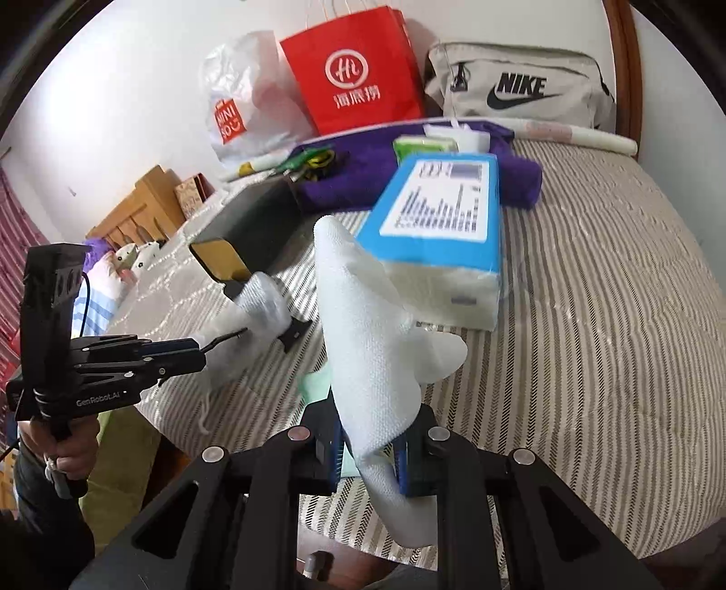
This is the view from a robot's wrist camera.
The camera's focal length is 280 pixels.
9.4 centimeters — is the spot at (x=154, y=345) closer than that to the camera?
no
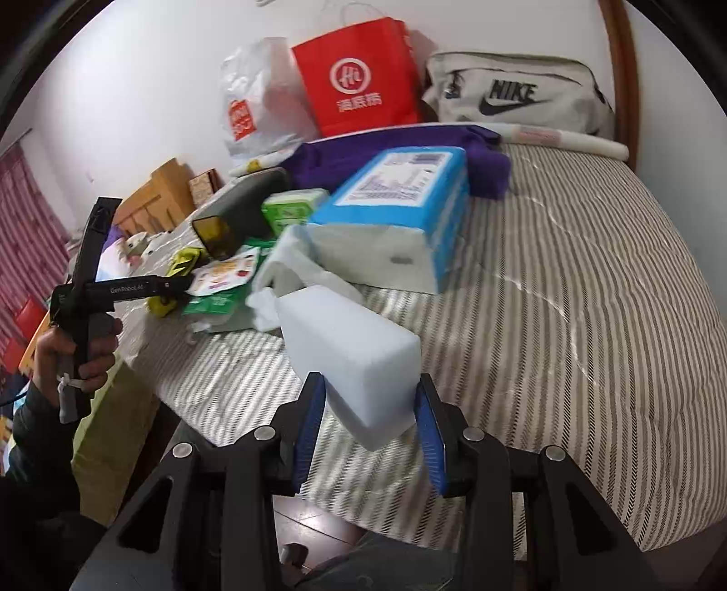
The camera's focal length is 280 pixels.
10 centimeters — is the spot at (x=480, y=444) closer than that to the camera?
yes
